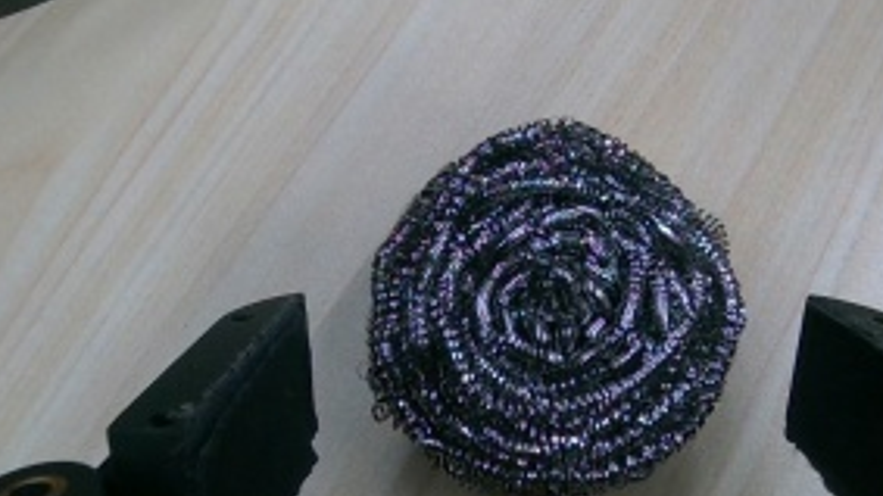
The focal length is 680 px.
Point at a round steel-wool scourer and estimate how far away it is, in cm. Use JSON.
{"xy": [560, 322], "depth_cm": 9.5}
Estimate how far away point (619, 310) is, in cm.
9.5
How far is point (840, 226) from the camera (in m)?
0.139
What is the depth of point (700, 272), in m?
0.098
